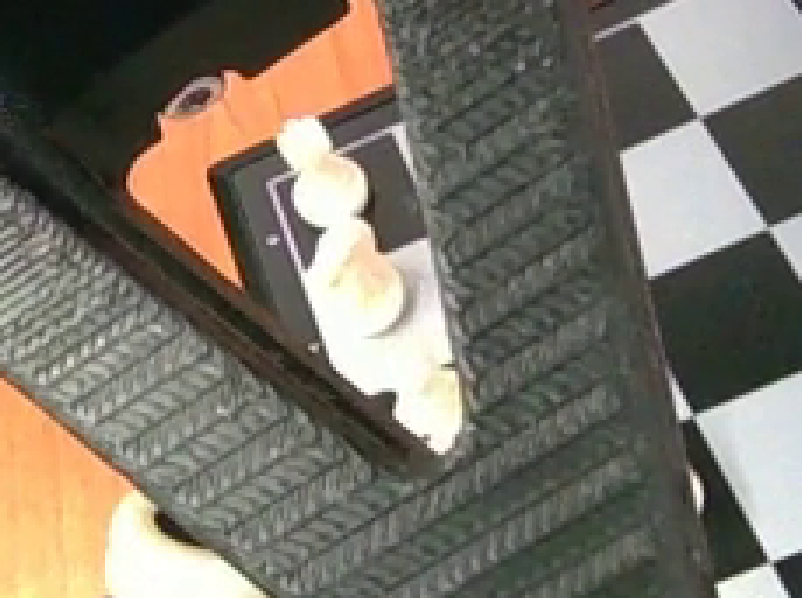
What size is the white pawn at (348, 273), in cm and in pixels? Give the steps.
Actual span ≈ 2.5 cm
Endpoints: (324, 237), (386, 330)
Span in pixels = √((386 - 324)² + (330 - 237)²) = 112 px
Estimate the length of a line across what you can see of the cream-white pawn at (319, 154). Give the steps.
Actual span ≈ 2.4 cm
Endpoints: (310, 119), (337, 220)
Span in pixels = √((337 - 310)² + (220 - 119)²) = 105 px
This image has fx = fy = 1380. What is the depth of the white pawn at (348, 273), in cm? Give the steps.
Depth = focal length · actual span / span in pixels = 1380 · 2.5 / 112 = 30.8 cm
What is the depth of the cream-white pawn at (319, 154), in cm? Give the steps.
Depth = focal length · actual span / span in pixels = 1380 · 2.4 / 105 = 31.5 cm
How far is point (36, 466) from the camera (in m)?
0.337
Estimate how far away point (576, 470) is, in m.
0.072
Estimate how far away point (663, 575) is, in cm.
7.1
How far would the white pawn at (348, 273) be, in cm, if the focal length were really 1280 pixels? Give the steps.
Depth = focal length · actual span / span in pixels = 1280 · 2.5 / 112 = 28.6 cm
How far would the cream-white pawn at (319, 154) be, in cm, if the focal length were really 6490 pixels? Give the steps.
Depth = focal length · actual span / span in pixels = 6490 · 2.4 / 105 = 148.3 cm
